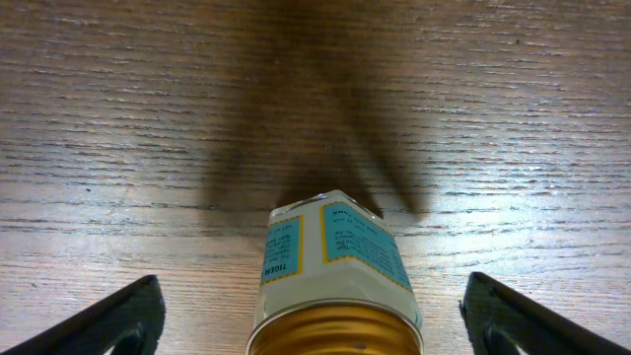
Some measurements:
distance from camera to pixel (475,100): 0.09 m
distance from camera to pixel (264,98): 0.09 m
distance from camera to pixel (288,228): 0.09 m
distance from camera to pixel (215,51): 0.08 m
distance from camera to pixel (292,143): 0.09 m
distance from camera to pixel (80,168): 0.09 m
